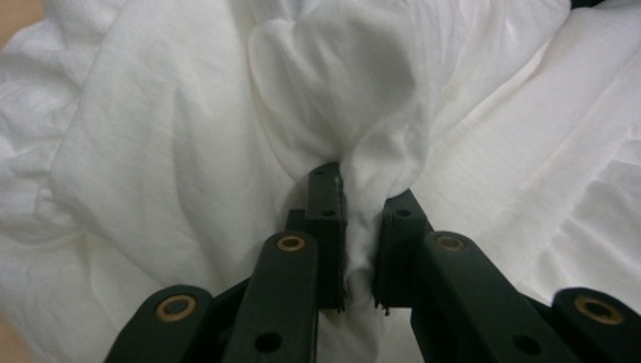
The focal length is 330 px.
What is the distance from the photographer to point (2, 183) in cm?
10.9

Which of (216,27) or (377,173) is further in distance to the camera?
(216,27)

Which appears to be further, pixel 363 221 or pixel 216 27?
pixel 216 27

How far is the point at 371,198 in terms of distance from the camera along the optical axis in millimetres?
89

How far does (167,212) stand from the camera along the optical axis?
10.1 cm

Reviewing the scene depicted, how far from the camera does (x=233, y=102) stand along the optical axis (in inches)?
4.31

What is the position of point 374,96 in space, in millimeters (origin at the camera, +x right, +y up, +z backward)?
(16, 25, -97)

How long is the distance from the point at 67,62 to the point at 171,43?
0.048m

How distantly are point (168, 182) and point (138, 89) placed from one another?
32 millimetres

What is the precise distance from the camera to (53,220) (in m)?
0.104

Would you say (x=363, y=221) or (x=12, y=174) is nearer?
(x=363, y=221)

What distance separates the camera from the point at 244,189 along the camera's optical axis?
100mm

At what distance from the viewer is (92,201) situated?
0.320 feet

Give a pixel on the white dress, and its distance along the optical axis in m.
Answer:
[188, 152], 0.101 m

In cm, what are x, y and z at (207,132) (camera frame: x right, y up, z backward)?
(-3.5, 1.6, -10.3)

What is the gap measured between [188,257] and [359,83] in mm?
75

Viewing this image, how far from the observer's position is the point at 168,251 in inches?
3.99

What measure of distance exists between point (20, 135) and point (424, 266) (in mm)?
144
